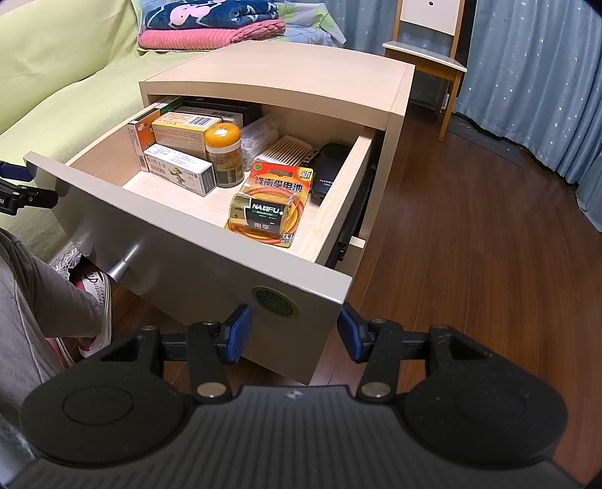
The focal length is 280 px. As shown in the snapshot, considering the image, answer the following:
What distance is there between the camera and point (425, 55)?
3.537 feet

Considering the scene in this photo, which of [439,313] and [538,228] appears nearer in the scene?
[439,313]

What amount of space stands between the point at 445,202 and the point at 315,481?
1.22 m

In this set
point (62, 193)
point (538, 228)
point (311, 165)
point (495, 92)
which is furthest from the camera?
point (495, 92)

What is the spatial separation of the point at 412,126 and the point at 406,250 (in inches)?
40.11

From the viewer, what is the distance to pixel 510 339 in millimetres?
665

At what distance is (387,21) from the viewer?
132.2 centimetres

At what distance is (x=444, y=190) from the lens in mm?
1128

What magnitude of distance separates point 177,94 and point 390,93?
13.26 inches

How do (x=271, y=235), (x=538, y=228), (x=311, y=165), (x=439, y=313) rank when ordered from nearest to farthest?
1. (x=271, y=235)
2. (x=311, y=165)
3. (x=439, y=313)
4. (x=538, y=228)

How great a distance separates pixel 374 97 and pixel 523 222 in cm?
116.0

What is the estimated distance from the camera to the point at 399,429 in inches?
1.74

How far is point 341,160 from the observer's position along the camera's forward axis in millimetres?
407

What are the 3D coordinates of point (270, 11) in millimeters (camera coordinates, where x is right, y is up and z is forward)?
(-123, 1025, 985)

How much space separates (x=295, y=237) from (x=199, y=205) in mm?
144

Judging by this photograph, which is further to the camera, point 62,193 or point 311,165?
point 311,165

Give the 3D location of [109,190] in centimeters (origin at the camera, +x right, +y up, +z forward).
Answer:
(-12.4, 3.2, 15.7)

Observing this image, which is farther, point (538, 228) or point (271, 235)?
point (538, 228)

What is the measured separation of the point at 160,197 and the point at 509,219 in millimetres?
1314

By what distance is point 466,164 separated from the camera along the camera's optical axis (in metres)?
1.30

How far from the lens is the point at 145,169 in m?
0.43

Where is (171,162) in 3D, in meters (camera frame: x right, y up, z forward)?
(-0.185, 0.112, 0.378)

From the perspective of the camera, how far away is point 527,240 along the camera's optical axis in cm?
94.7
